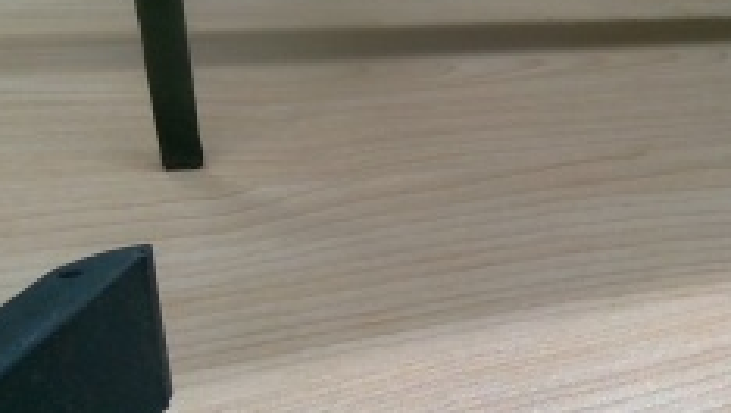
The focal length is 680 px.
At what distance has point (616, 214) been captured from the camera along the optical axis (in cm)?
17.8

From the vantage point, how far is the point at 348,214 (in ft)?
0.56

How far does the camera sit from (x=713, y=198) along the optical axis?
0.19 metres

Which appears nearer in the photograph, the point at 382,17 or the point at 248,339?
the point at 248,339

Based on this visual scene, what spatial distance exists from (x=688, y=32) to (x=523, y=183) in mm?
180

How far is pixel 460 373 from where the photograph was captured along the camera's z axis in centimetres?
12.8

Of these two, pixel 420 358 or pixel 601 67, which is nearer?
pixel 420 358

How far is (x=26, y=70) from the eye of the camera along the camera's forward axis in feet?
0.75

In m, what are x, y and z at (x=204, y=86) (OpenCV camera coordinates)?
(-0.052, -0.039, 0.227)

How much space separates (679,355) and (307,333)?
77 millimetres

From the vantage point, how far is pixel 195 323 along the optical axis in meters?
0.14

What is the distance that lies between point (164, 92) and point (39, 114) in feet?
0.19

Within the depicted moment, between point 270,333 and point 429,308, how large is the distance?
33 millimetres

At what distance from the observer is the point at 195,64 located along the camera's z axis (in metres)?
0.24

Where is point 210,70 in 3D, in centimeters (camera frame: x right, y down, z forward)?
(-5.2, -4.6, 23.6)

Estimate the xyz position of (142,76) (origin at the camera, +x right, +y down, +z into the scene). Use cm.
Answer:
(-7.2, -4.2, 23.0)

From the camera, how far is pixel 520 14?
0.31 m

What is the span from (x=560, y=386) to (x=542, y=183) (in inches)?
3.00

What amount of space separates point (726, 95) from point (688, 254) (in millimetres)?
119

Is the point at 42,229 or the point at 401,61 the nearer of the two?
the point at 42,229

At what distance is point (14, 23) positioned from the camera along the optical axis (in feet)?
0.85
